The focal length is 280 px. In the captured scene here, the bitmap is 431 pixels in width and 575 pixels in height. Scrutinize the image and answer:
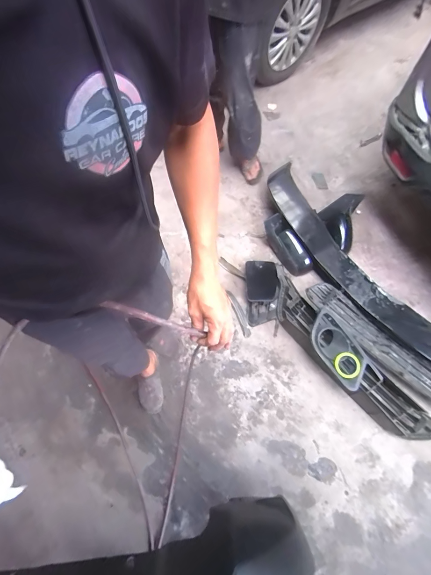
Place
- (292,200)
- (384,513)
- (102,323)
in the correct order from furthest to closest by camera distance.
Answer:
(292,200) > (384,513) > (102,323)

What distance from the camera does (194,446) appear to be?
113.4 centimetres

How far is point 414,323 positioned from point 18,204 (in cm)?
139.7

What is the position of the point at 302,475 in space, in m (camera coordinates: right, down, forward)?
(0.346, 0.747, 1.109)

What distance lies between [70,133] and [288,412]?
4.026 feet

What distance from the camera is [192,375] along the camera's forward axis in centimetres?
122.9

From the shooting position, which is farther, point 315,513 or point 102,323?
point 315,513

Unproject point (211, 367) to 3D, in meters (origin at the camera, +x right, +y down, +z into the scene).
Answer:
(-0.018, 0.354, 1.234)

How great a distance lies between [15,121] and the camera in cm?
17.9

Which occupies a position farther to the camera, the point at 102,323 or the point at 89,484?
the point at 89,484

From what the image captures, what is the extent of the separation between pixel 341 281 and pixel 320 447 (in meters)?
0.71

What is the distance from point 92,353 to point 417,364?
125.6cm

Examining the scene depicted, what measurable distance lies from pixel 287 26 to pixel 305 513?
2435 millimetres

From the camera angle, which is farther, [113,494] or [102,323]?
[113,494]

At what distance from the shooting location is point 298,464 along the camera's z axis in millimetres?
1118

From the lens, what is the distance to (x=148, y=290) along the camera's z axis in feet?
2.15

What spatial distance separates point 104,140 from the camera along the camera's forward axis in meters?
0.23

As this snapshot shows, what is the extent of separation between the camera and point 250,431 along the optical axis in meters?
1.14

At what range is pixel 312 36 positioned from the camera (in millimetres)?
1741

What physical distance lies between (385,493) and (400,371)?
0.47 meters

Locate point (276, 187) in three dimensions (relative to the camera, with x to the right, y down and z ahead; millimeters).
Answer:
(343, -557, 1560)

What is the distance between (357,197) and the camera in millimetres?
1399

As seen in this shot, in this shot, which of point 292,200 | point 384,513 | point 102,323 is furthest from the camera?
point 292,200
